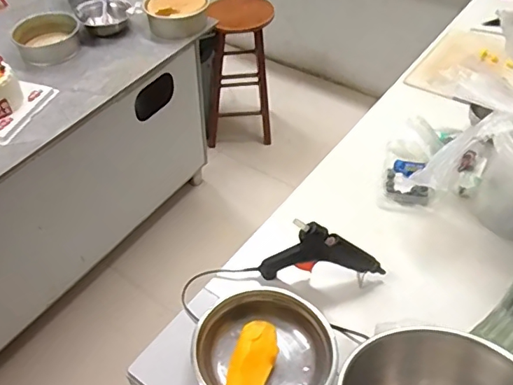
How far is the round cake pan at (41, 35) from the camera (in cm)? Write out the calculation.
Endpoints: (11, 39), (79, 39)
True size ~ 21.3 cm
Size in the image = 79 - 11 = 68 px
Focal length ~ 480 px
Depth = focal length * true size / size in the image = 480 * 21.3 / 68 = 150.4 cm
